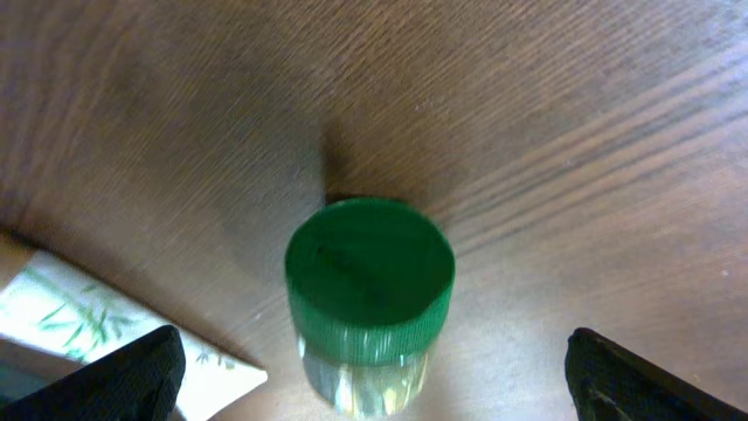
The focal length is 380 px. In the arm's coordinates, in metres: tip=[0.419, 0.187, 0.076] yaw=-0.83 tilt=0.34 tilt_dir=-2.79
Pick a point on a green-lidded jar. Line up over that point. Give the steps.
Green-lidded jar: pixel (369, 256)
Spot straight below the gripper: (398, 160)
Gap right in the image ≈ -0.008 m
Gap up in the image ≈ -0.020 m
Image right, in the arm's axes = (cos(yaw), sin(yaw)) = (cos(-0.83), sin(-0.83)) = (0.675, -0.738)
Image up, in the arm's axes = (-sin(yaw), cos(yaw)) = (0.738, 0.675)
Move = gap right × image right + gap up × image up = -0.008 × (0.675, -0.738) + (-0.020) × (0.738, 0.675) = (-0.020, -0.008) m
Target = tip + move = (0.419, 0.187) + (-0.020, -0.008) = (0.399, 0.179) m
Distance to move = √((-0.020)² + (-0.008)²) = 0.022 m
Lined up before the move (within 0.02 m)? 0.022 ≥ 0.02, so no
